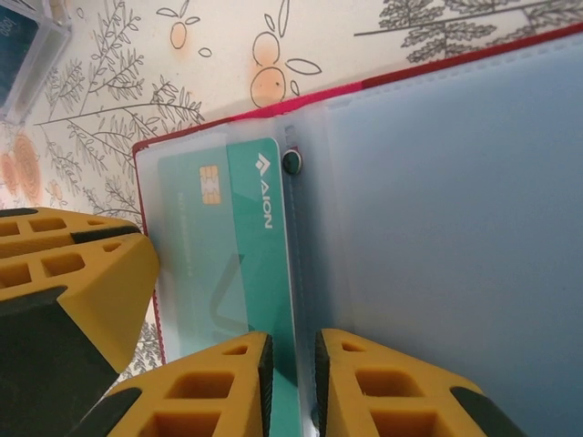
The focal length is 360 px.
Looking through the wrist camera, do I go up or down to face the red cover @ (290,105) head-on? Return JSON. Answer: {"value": "up"}
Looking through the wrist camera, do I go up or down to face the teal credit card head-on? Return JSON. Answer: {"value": "up"}
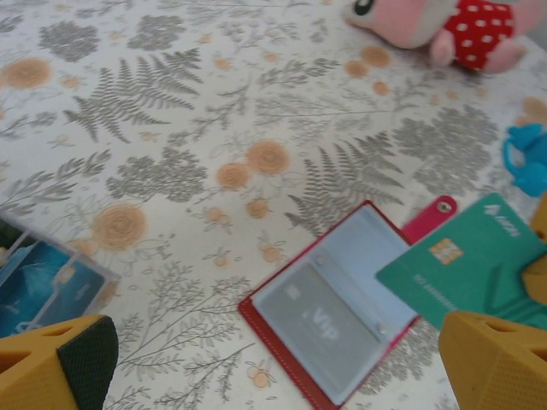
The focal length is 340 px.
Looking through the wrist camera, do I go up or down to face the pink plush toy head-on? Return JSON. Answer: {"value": "up"}
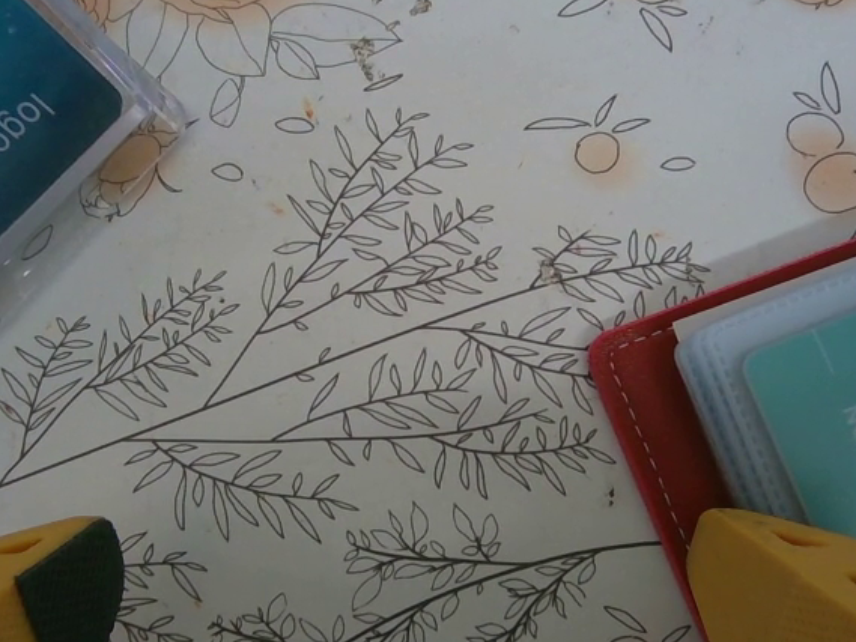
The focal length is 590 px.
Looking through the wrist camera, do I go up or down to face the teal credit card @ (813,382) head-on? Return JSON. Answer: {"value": "up"}
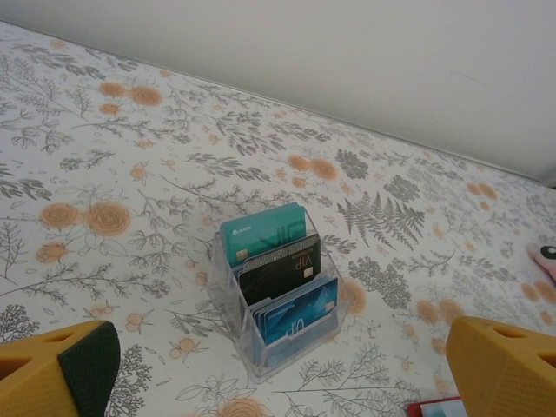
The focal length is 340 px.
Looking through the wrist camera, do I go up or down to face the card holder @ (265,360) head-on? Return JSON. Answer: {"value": "down"}
